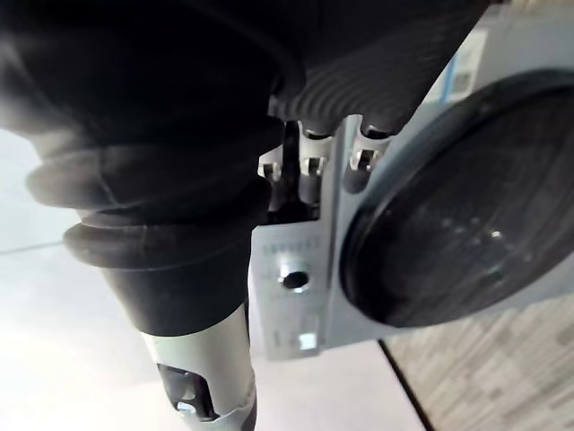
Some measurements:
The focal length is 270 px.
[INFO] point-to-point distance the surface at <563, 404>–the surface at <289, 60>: 104.6 centimeters
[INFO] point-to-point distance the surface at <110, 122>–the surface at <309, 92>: 5.0 centimeters
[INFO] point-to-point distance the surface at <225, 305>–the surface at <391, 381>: 178.9 centimeters
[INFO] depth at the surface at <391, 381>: 151.7 centimeters
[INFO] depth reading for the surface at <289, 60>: 5.1 centimeters
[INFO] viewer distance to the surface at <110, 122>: 3.8 centimeters
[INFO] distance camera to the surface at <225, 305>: 6.8 centimeters
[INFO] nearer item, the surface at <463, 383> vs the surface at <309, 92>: The surface at <309, 92>
